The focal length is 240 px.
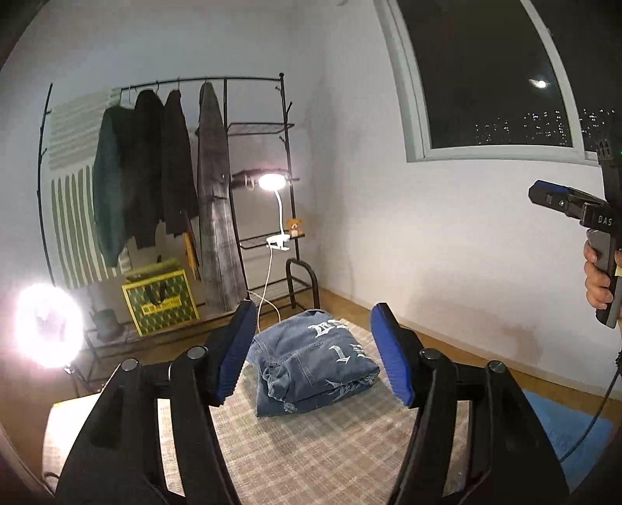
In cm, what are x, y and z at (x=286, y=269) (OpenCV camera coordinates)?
(-16.4, 14.6, 154.2)

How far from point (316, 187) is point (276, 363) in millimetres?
1460

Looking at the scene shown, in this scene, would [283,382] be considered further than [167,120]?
No

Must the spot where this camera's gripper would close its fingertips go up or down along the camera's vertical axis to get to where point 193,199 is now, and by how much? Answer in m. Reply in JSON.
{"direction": "up", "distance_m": 0.218}

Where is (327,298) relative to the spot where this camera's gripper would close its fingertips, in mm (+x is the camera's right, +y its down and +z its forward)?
(120, 366, 1699)

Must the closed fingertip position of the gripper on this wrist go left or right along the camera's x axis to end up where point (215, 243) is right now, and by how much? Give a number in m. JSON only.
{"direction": "left", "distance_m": 0.391}

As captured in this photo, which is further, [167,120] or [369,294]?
[369,294]

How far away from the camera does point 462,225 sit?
0.87 metres

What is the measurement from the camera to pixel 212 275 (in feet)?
3.11

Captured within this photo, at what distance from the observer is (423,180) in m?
1.00

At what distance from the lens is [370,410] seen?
44.9 cm

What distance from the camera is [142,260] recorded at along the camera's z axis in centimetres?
101.5

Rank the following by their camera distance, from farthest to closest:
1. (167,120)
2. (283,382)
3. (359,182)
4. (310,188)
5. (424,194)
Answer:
(310,188)
(359,182)
(424,194)
(167,120)
(283,382)

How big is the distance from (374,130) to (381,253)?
70.3 cm

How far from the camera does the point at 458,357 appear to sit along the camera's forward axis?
924mm

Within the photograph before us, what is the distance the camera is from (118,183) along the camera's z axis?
63.8 cm

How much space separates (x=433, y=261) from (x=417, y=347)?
43.22 inches

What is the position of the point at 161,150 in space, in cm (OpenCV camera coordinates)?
(-55.8, -35.9, 70.5)

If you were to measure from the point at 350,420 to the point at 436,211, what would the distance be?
2.986ft

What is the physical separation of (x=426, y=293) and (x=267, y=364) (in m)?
0.91

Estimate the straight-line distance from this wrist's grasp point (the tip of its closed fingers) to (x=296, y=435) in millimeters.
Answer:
454

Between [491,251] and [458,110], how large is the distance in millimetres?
633

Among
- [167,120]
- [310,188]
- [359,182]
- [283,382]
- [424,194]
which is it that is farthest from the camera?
[310,188]

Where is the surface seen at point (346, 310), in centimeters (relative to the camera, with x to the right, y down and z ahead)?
(24.7, 44.7, 164.8)

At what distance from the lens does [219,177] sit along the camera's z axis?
2.842ft

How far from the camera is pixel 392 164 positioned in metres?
1.14

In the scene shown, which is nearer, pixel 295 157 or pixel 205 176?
pixel 205 176
